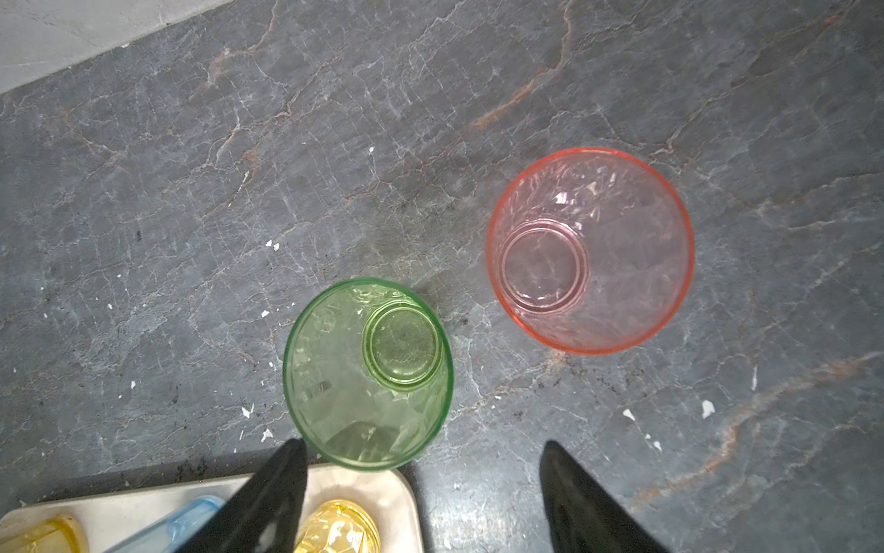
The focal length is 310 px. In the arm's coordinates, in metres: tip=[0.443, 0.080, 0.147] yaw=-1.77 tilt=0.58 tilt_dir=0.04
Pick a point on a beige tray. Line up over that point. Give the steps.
Beige tray: at (112, 515)
Where the gripper would land: (443, 408)
Gap right in the image ≈ -0.291 m
Gap up in the image ≈ -0.122 m
Image right, in the arm's axes = (cos(yaw), sin(yaw)) = (cos(-1.77), sin(-1.77)) = (-0.198, -0.980)
Image up, in the arm's axes = (-sin(yaw), cos(yaw)) = (0.980, -0.198)
Move = gap right · image right + gap up · image up = -0.291 · (-0.198, -0.980) + (-0.122) · (0.980, -0.198) = (-0.062, 0.309) m
New position = tip + move = (0.443, 0.080) + (-0.062, 0.309) = (0.381, 0.389) m
Length of the move = √((-0.062)² + 0.309²) = 0.315 m
Lined up to begin with (within 0.02 m)? 0.315 ≥ 0.02, so no
